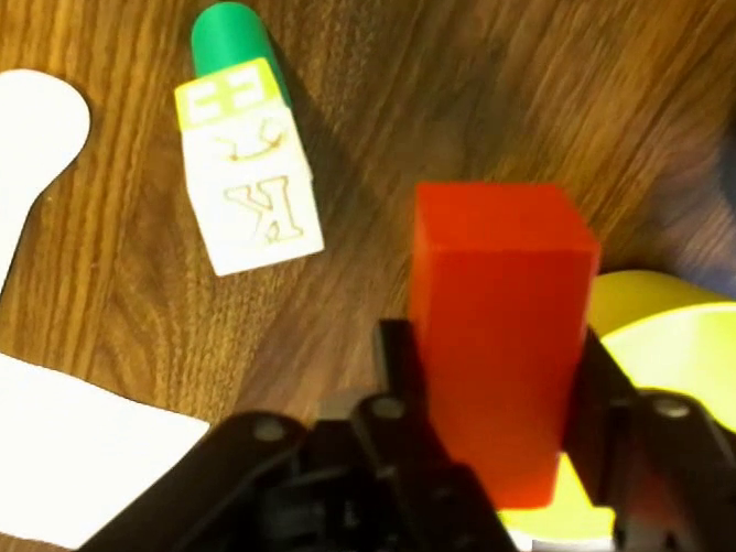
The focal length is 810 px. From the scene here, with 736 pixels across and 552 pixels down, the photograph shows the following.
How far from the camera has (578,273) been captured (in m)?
0.14

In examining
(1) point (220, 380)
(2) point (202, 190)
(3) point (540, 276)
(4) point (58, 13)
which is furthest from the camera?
(1) point (220, 380)

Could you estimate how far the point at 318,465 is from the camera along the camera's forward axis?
0.12 m

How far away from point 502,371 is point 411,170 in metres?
0.22

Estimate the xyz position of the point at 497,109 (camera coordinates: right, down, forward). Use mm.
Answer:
(55, -71, 347)

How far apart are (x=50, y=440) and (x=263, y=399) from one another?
0.11 m

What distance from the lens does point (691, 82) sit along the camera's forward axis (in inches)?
14.26

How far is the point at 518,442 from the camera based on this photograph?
0.16 metres

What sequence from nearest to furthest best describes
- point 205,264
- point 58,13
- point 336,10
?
point 58,13, point 336,10, point 205,264

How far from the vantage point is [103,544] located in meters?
0.09

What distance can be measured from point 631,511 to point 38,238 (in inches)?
10.86

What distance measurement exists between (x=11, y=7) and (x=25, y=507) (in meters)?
0.28

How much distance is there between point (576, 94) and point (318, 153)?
114 millimetres

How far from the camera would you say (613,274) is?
41.9 centimetres

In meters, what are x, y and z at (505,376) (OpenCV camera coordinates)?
(0.025, 0.018, 0.149)

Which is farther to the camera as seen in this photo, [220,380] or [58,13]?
[220,380]

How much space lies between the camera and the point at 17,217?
312mm

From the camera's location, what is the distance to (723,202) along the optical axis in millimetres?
414

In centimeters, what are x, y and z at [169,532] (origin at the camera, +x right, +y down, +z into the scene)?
(-2.4, 3.1, 9.5)

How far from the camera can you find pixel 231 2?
0.29 m

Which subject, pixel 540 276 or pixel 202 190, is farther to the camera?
pixel 202 190

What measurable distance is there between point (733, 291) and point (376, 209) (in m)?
0.22
